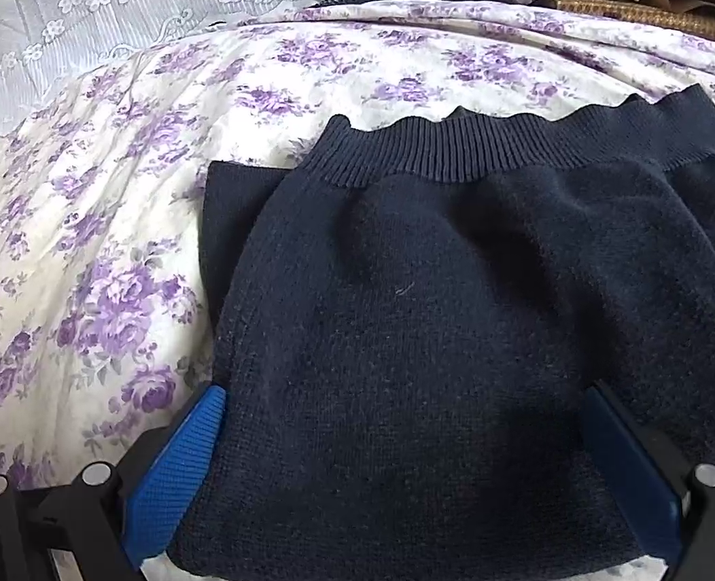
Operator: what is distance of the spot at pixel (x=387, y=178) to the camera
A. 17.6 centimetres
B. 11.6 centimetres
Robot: A
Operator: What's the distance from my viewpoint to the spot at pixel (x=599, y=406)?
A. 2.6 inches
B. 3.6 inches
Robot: B
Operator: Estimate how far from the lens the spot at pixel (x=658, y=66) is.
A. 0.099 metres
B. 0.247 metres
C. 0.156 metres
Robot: B
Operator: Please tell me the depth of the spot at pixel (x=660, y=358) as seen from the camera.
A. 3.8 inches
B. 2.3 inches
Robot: A
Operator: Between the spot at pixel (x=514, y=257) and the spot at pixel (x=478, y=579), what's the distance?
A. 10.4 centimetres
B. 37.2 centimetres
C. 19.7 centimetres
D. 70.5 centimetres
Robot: A
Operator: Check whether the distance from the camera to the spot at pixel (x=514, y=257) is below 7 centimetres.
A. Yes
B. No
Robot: B
